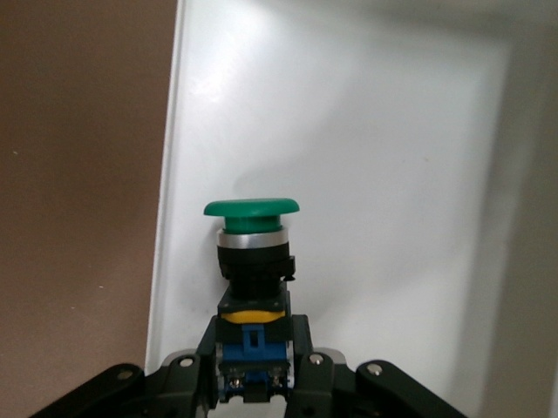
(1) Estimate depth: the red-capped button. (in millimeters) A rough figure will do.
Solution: Not visible.
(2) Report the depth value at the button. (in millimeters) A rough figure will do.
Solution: 126 millimetres.
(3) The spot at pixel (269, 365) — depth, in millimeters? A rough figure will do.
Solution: 121 millimetres.
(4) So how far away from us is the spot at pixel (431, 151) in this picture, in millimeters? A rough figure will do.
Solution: 186 millimetres.
